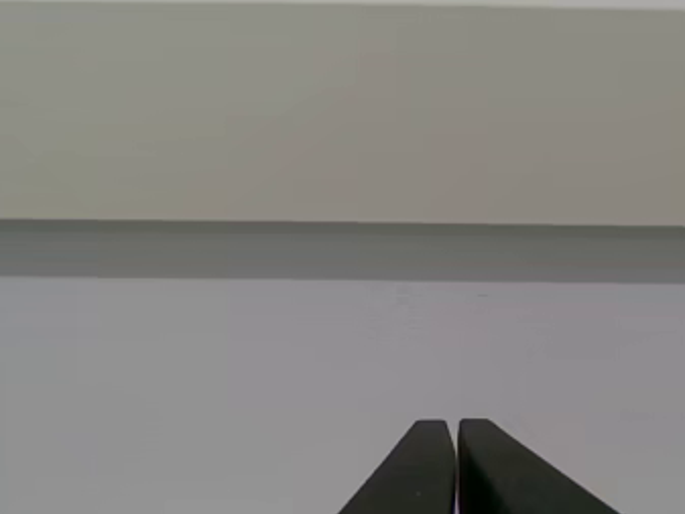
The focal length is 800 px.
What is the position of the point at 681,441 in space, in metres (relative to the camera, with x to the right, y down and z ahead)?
(0.224, 0.122, 0.508)

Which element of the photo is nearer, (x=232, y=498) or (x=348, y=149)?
(x=348, y=149)

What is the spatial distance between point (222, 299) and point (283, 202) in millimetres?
91

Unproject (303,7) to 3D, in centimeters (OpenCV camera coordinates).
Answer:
(-1.8, -12.1, 40.0)

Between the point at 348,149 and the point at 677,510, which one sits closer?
the point at 348,149

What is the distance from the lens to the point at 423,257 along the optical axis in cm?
48.2

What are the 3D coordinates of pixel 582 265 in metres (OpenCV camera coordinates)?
(0.146, 0.005, 0.481)

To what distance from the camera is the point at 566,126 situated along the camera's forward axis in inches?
16.33

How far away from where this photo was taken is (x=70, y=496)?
20.72 inches

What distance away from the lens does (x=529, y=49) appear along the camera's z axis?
404 millimetres

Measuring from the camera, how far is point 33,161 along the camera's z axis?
0.429 metres

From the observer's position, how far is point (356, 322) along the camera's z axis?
1.613ft

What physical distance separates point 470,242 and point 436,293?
0.038 meters

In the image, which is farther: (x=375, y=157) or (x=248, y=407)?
(x=248, y=407)

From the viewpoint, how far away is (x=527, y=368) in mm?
498

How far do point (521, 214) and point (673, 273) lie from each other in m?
0.122

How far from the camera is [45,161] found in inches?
16.89

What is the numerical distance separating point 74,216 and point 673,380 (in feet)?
1.231

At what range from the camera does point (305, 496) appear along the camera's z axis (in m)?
0.523

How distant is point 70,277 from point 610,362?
0.338 metres

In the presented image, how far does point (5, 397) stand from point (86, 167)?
17.6cm
